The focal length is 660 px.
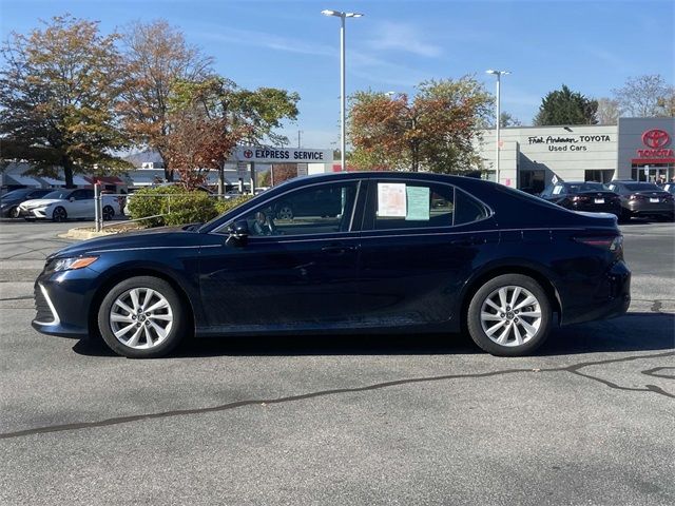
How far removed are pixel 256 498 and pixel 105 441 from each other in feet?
4.02

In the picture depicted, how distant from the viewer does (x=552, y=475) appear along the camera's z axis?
11.6 ft

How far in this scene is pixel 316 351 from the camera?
6.02 meters

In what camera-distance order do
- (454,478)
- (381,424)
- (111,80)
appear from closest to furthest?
(454,478) < (381,424) < (111,80)

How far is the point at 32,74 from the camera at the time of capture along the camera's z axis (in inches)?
1437

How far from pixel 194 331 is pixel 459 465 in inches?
112

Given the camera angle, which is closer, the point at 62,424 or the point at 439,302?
the point at 62,424

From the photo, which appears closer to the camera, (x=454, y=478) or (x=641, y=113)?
(x=454, y=478)

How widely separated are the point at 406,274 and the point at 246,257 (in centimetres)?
138

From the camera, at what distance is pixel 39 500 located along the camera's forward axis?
3268 mm

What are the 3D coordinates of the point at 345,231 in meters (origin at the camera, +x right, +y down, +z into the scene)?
(0.07, -0.19, 5.70)

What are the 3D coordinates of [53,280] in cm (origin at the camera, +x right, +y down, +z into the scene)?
(-247, 24, 571)

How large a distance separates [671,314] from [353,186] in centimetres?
439

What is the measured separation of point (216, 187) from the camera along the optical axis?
127 feet

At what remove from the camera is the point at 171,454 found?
3789mm

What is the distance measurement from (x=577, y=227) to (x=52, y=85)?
3658 centimetres

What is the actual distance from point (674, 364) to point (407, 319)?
7.52 ft

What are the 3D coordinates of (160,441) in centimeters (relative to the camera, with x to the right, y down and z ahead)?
(-107, 114, 399)

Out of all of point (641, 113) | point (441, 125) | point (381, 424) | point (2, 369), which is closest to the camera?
point (381, 424)

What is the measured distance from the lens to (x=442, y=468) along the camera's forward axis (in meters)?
3.61

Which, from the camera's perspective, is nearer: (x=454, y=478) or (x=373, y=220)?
(x=454, y=478)

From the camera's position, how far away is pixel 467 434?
408cm

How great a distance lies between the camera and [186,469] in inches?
142
